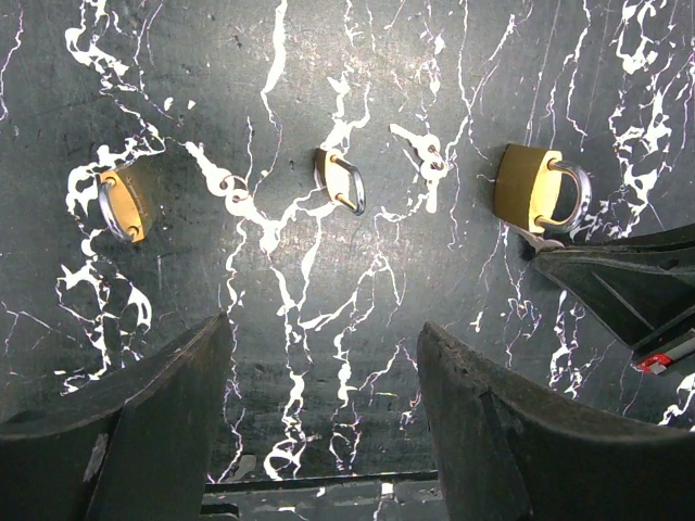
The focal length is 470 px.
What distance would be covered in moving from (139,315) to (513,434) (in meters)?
0.255

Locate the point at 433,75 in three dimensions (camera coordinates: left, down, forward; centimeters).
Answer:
(-5.0, -10.8, 27.6)

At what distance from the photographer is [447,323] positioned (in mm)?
333

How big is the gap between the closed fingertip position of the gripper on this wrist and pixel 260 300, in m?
0.152

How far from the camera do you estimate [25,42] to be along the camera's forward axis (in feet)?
0.726

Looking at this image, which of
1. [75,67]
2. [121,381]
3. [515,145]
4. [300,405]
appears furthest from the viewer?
[300,405]

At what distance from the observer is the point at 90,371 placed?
28.1 centimetres

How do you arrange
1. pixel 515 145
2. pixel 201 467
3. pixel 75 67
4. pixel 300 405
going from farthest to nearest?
1. pixel 300 405
2. pixel 515 145
3. pixel 75 67
4. pixel 201 467

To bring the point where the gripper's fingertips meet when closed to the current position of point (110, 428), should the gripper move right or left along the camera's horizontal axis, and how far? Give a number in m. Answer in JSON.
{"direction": "left", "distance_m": 0.026}

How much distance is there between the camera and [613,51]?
29.8cm

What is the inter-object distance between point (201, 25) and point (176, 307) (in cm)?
15.9

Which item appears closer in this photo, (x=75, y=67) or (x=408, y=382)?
(x=75, y=67)

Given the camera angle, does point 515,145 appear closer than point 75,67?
No

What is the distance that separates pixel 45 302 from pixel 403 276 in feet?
0.714

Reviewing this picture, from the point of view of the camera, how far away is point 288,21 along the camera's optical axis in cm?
24.8

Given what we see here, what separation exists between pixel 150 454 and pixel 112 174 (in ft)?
0.587

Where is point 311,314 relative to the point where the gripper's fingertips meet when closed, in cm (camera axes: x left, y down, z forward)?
(1.5, 1.6, 15.6)

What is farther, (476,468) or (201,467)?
(201,467)

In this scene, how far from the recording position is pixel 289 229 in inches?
11.18

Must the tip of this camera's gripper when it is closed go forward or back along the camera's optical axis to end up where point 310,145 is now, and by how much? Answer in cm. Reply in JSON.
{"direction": "forward", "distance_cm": 12.2}

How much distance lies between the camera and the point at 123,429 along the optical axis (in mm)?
71

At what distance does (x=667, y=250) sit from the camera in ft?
0.883

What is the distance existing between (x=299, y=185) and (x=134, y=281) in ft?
0.369

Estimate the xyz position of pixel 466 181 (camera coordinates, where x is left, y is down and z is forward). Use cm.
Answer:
(-7.5, -5.0, 30.2)

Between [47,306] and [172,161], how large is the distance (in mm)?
112

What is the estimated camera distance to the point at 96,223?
25.5 cm

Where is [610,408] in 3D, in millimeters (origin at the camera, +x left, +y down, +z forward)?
(-222, 125, 401)
